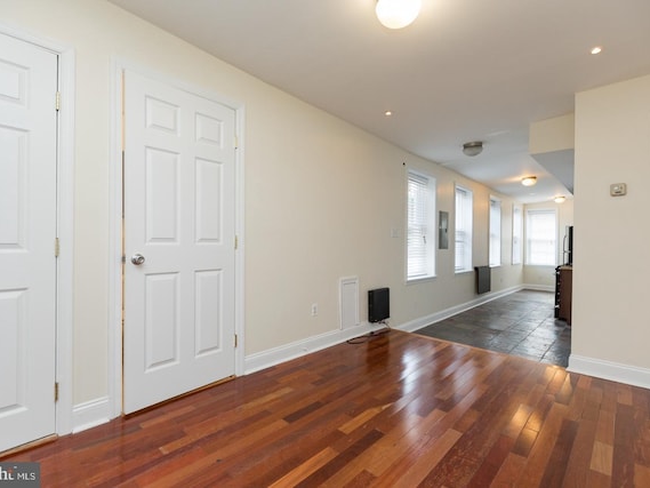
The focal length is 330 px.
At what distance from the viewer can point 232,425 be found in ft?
6.43

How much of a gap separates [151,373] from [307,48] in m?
2.49

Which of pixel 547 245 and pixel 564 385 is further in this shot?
pixel 547 245

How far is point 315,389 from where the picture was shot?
2.46 m

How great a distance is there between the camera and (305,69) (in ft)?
8.62

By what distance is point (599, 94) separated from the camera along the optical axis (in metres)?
2.82

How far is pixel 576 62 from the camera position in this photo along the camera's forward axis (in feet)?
7.96

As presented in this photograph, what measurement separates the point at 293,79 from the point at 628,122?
2.83 m

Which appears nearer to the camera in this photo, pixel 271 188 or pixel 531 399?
pixel 531 399

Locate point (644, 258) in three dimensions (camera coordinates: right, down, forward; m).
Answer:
(2.59, 0.12, 2.63)

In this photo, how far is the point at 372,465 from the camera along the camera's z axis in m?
1.60

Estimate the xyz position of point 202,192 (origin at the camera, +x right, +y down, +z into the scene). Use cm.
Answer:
(-91, -38, 242)

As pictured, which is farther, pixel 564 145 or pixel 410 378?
pixel 564 145

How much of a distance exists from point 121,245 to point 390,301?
10.7ft

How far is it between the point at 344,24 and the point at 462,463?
2596 mm

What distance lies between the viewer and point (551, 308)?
6500 mm

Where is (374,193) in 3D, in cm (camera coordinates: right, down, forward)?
(63, -64, 415)

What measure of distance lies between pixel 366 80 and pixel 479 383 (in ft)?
8.72

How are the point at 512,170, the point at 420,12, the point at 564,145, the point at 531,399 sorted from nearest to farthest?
1. the point at 420,12
2. the point at 531,399
3. the point at 564,145
4. the point at 512,170

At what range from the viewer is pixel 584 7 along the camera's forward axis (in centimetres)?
187

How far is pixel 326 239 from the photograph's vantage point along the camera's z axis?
3.47 meters

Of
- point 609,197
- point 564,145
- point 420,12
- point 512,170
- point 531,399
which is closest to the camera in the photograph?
point 420,12

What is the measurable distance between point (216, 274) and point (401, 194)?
3025 mm
